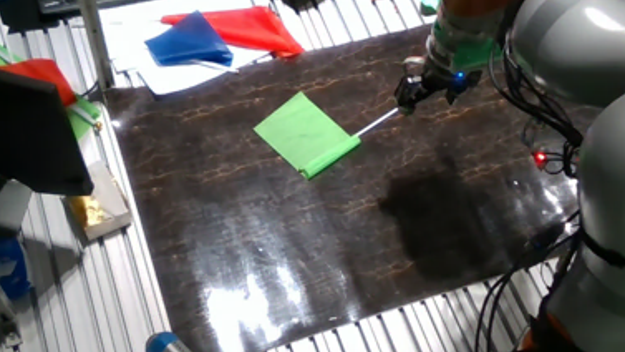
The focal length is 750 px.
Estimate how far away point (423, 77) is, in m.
1.243
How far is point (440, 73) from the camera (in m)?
1.201
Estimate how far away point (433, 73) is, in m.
1.212
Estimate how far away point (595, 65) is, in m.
0.823
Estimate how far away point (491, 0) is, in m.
1.004
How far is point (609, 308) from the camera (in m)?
0.867
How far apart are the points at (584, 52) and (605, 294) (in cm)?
27.5
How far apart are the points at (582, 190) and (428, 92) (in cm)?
51.8
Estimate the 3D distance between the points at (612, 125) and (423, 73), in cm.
53.9
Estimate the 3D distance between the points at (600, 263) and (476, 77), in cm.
51.7
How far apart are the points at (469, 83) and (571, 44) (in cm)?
47.4
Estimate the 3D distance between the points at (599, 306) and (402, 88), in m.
0.520
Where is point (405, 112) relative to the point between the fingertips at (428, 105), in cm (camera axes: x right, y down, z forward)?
-4.4, 1.4, -2.5
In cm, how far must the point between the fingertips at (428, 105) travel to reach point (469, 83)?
8.3
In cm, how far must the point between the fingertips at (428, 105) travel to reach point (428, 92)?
8.4
